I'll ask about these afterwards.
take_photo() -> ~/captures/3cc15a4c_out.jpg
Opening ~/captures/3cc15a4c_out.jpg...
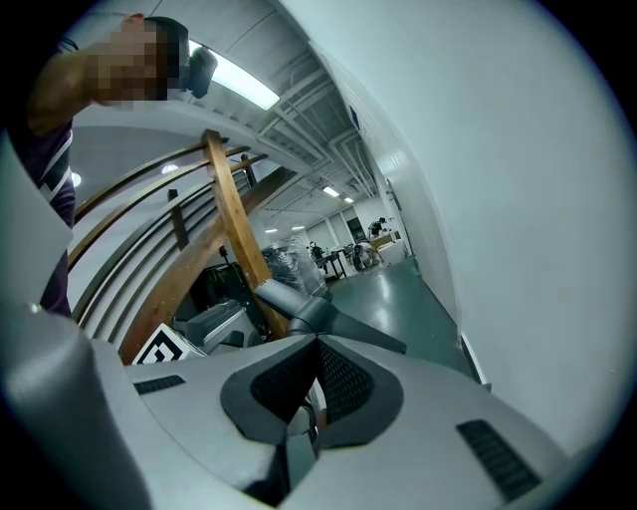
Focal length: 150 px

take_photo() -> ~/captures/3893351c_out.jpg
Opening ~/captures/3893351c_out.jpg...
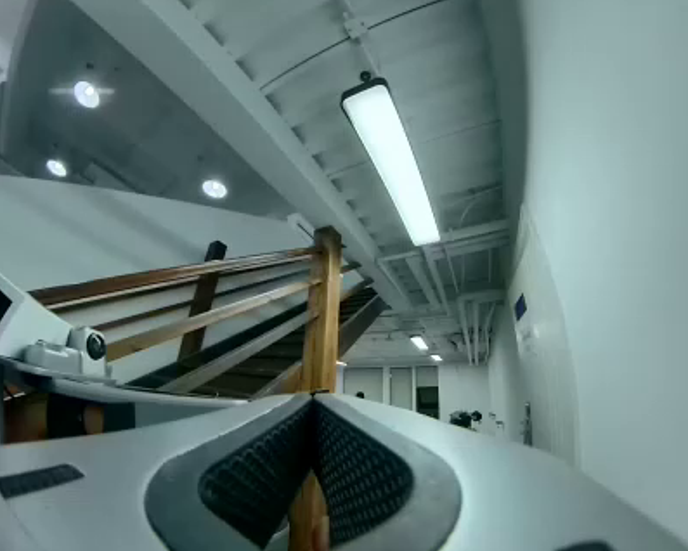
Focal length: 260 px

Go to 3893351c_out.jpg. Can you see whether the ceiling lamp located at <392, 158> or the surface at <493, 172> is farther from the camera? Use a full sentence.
Of the ceiling lamp located at <392, 158> and the surface at <493, 172>, the more remote from the camera is the surface at <493, 172>.

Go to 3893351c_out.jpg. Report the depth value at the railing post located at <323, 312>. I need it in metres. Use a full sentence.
The image puts the railing post located at <323, 312> at a depth of 1.58 m.

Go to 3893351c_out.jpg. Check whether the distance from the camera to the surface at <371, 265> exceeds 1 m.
Yes.

